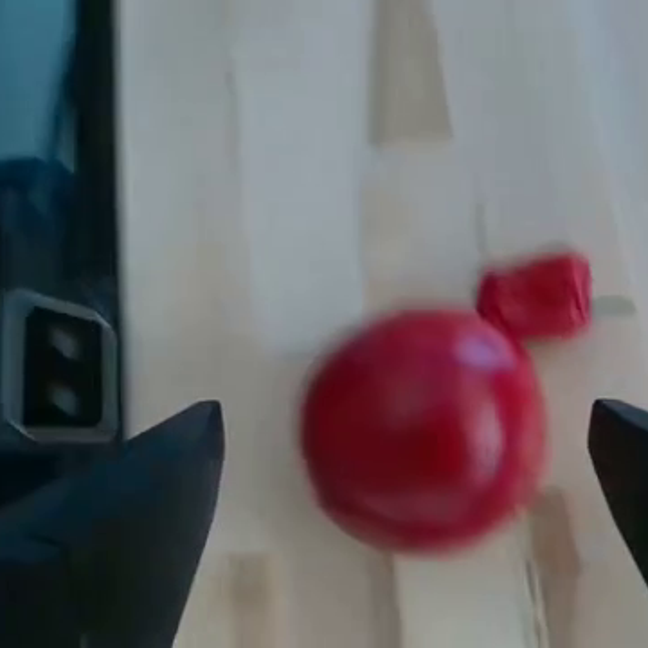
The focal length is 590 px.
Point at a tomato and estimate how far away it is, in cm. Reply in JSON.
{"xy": [425, 447], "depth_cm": 14.1}
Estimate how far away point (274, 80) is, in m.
0.222
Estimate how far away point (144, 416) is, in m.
0.208
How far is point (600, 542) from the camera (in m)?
0.176
